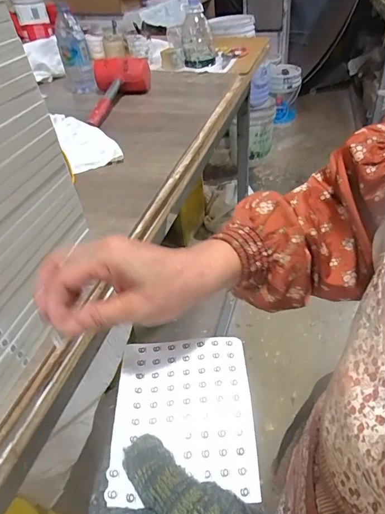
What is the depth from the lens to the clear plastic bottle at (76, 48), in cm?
91.6
